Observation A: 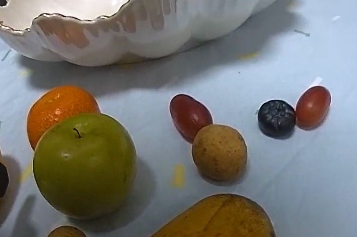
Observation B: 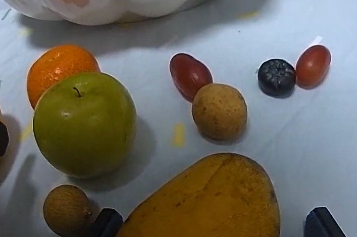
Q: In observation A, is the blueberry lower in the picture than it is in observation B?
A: yes
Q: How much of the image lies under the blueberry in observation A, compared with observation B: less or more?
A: less
